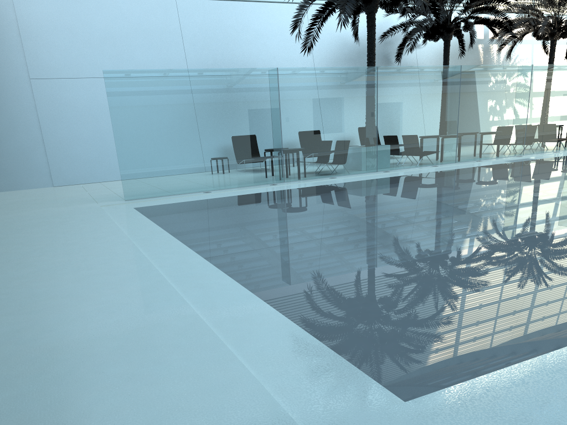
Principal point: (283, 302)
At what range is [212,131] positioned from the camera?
438 inches

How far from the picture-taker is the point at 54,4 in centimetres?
1498

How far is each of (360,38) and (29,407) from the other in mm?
20660

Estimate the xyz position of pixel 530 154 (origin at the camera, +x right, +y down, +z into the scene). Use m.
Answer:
(7.98, -4.80, 15.62)

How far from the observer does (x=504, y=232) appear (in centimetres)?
584

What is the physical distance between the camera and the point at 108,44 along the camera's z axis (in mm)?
15671

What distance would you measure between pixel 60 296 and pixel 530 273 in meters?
4.20

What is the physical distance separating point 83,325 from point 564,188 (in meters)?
8.60

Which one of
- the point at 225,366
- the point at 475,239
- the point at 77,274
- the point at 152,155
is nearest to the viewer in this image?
the point at 225,366

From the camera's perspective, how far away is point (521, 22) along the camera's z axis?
20.2 metres

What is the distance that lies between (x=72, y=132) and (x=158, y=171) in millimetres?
6524

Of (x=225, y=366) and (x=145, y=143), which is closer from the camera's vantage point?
(x=225, y=366)

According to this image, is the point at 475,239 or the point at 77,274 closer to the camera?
the point at 77,274

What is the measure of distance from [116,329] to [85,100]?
14.7 m

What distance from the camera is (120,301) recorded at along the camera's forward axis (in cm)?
412

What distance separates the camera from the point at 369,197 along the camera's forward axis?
9186mm

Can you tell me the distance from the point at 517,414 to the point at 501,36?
23.1 m

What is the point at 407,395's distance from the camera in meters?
2.51

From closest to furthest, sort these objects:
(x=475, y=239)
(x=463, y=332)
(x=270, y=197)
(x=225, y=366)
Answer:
1. (x=225, y=366)
2. (x=463, y=332)
3. (x=475, y=239)
4. (x=270, y=197)

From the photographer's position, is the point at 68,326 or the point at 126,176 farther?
the point at 126,176

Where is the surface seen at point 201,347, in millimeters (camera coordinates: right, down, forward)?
(-533, 292, 3131)

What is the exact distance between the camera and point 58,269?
5279 mm

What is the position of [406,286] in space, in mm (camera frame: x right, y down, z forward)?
(1054, -132, 4147)
